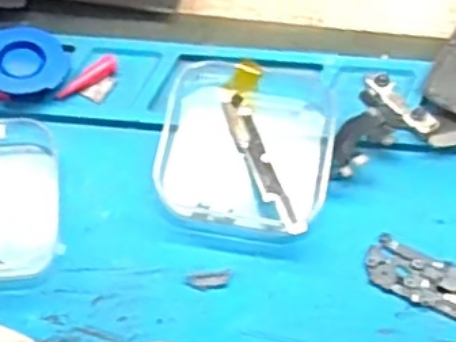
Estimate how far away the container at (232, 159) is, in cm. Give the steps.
Endpoints: (156, 150), (332, 149)
Real size ≈ 6.7 cm
Size in the image = sqrt((332 - 156)^2 + (150 - 149)^2) = 176 px
Focal length ≈ 760 px
Depth = focal length * real size / size in the image = 760 * 6.7 / 176 = 28.9 cm
